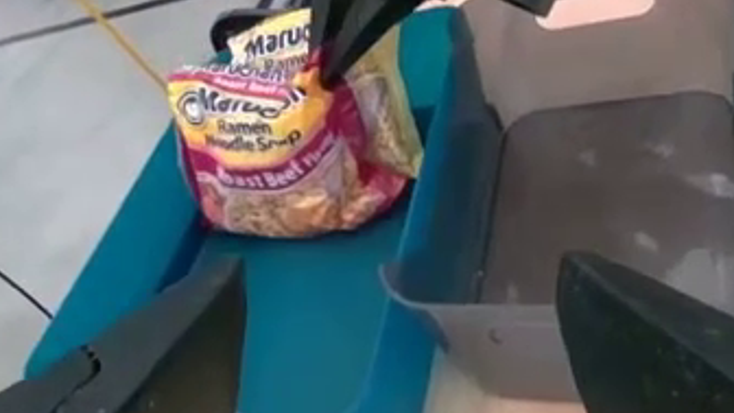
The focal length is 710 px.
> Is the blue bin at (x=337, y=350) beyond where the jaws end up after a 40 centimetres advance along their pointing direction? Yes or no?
no
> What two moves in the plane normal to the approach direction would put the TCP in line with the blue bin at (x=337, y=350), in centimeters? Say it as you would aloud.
one centimetre to the left, sixteen centimetres down
